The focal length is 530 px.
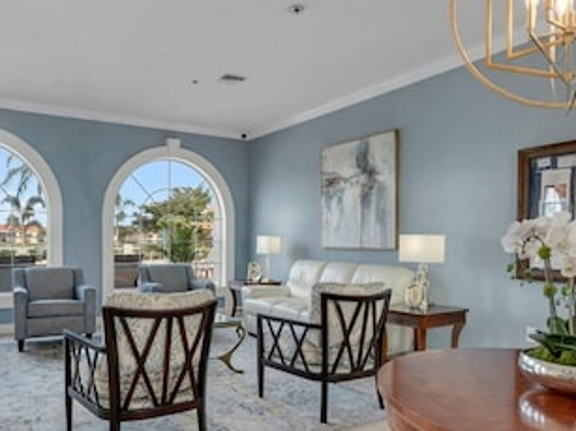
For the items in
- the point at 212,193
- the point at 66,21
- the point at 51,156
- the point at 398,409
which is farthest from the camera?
the point at 212,193

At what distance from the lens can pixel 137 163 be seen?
24.0ft

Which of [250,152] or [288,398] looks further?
[250,152]

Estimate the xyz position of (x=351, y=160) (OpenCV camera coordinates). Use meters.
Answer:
(0.71, -0.60, 6.26)

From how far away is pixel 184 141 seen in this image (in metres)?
7.80

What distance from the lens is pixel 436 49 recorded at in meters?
4.98

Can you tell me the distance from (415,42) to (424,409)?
4.11 meters

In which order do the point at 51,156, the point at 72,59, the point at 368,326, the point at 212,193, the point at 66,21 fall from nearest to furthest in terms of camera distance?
the point at 368,326 → the point at 66,21 → the point at 72,59 → the point at 51,156 → the point at 212,193

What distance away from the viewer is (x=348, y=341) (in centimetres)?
341

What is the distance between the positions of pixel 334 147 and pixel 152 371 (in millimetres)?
4412

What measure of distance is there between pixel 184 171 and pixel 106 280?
2006mm

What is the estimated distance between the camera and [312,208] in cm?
700

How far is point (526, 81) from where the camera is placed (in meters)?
4.54

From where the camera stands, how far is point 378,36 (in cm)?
466

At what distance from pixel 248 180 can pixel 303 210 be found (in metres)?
1.51

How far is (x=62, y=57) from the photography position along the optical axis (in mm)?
5027

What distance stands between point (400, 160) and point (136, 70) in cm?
281

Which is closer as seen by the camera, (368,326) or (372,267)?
(368,326)

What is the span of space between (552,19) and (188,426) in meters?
2.72

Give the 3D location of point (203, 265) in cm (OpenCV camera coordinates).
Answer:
(-131, 79, 803)

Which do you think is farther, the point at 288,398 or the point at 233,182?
the point at 233,182

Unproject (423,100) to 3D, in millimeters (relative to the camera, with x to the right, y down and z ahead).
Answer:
(1297, -1084, 5448)

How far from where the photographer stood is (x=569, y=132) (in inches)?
166
